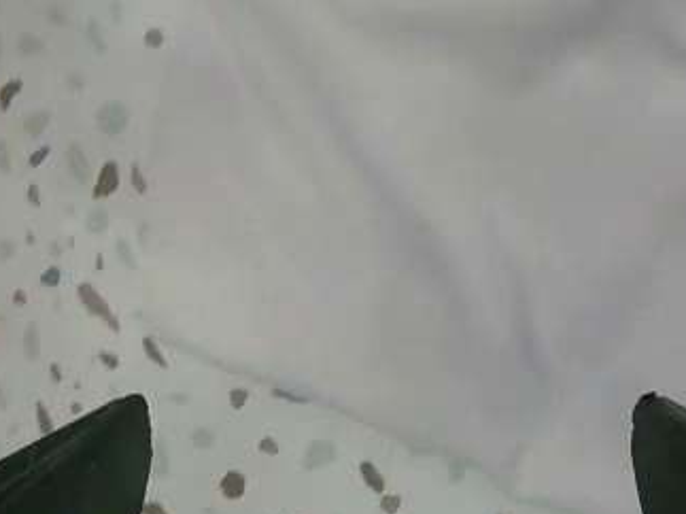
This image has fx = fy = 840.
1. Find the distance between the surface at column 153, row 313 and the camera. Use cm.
37.8 centimetres
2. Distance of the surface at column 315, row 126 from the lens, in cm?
31.6 centimetres
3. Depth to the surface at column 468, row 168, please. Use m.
0.283 metres
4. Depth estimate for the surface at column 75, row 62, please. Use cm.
38.2 centimetres
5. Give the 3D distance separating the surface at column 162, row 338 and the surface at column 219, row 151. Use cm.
9.2 centimetres
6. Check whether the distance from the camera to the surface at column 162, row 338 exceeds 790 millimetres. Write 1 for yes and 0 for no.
0
